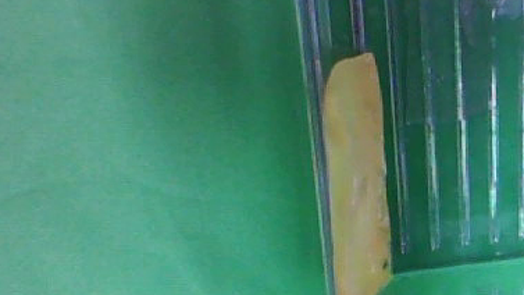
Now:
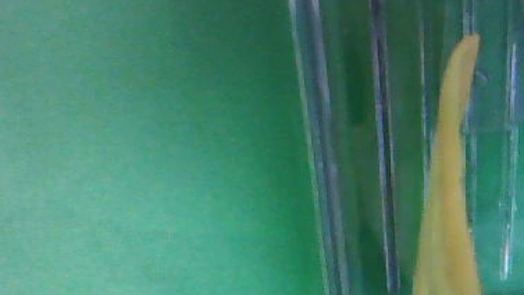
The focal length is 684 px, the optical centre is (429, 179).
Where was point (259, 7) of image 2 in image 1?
[274, 29]
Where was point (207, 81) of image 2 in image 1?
[236, 83]
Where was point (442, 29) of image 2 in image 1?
[406, 45]
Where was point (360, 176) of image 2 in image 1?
hidden
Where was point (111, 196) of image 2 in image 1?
[163, 172]
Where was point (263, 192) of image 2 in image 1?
[275, 171]
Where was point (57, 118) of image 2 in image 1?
[128, 111]
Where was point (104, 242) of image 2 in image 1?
[155, 209]
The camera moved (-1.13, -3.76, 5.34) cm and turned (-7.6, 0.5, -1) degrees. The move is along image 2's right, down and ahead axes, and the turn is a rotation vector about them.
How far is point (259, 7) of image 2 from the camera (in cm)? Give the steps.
Same point in image 1: (274, 29)
Lens distortion: small
Without the rotation = (274, 29) rotated by (7.6, -0.5, 1) degrees = (265, -73)
Shift in y = -73 - 7 = -80 px
Pixels from centre = -73 - 179 = -252 px
Depth = (focal length · move down - pixels from centre · move ahead) / shift = (684 · (-3.76) - (-252) · 5.34) / (-80) = (-2571.84 - (-1345.68)) / (-80) = -1226.16 / (-80) = 15.3 cm
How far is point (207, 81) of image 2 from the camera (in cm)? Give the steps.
Same point in image 1: (236, 83)
Lens distortion: small
Without the rotation = (236, 83) rotated by (7.6, -0.5, 1) degrees = (226, -16)
Shift in y = -16 - 81 = -97 px
Pixels from centre = -16 - 179 = -195 px
Depth = (focal length · move down - pixels from centre · move ahead) / shift = (684 · (-3.76) - (-195) · 5.34) / (-97) = (-2571.84 - (-1041.3)) / (-97) = -1530.54 / (-97) = 15.8 cm
